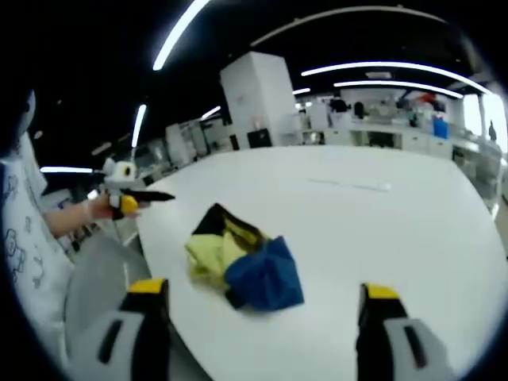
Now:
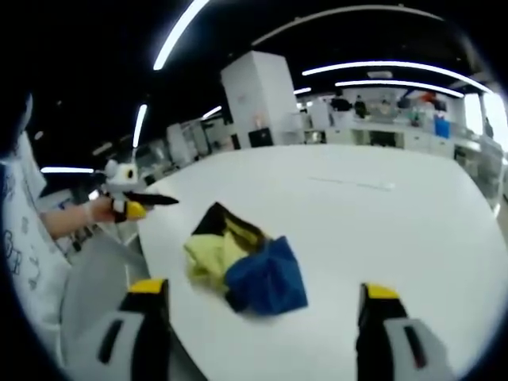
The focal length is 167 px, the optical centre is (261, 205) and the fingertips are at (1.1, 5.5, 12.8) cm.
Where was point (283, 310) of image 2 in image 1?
[280, 307]
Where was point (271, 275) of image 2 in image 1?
[268, 274]
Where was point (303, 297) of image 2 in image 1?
[300, 295]
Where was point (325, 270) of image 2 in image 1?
[321, 269]
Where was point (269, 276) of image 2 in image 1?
[267, 275]
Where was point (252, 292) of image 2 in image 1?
[251, 290]
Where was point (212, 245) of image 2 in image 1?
[212, 245]
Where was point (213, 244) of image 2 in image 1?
[213, 243]
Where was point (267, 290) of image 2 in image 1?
[265, 288]
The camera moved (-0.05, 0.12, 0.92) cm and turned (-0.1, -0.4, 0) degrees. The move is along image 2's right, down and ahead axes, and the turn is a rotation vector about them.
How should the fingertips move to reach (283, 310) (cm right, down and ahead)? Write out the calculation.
In image 1: (280, 307)
Lens distortion: too large to triangulate
Estimated depth ~ 18.9 cm
Right of the camera ~ 3.0 cm
Down from the camera ~ 14.0 cm
From the fingertips = (right, down, depth) - fingertips = (3.0, 14.0, 18.9) - (1.1, 5.5, 12.8) = (1.9, 8.5, 6.1) cm
Between the fingers? no
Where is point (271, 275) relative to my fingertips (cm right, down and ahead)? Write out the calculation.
In image 1: (268, 274)
Lens distortion: small
With the camera's turn undone = (268, 274) rotated by (0.1, 0.4, 0) degrees = (269, 274)
Parallax in x = 269 - 271 = -2 px, too small to triangulate
Estimated depth ~ 20.3 cm
Right of the camera ~ 1.3 cm
Down from the camera ~ 9.2 cm
From the fingertips = (right, down, depth) - fingertips = (1.3, 9.2, 20.3) - (1.1, 5.5, 12.8) = (0.2, 3.7, 7.5) cm
Between the fingers? no
